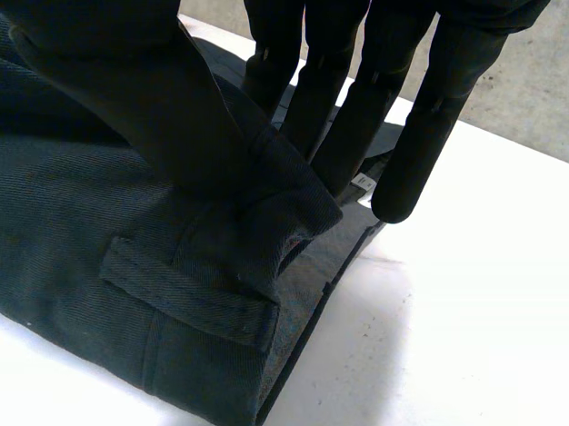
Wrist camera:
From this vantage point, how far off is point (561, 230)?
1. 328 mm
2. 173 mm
1.
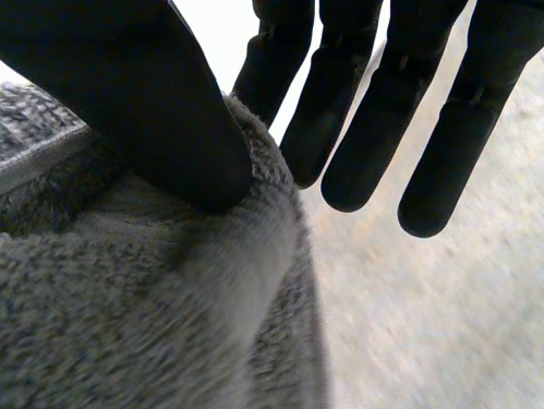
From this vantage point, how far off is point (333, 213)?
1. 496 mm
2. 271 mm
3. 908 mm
3.
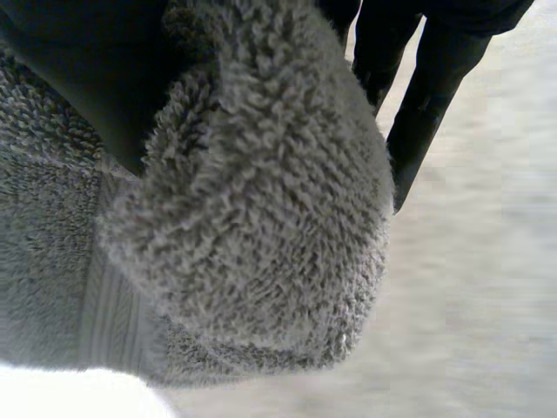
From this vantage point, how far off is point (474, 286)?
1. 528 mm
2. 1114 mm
1.
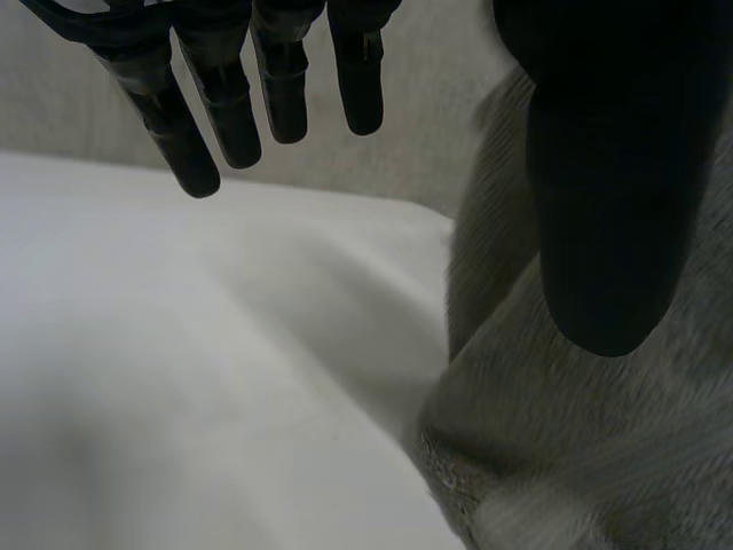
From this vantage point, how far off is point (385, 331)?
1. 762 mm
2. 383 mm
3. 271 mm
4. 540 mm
2.
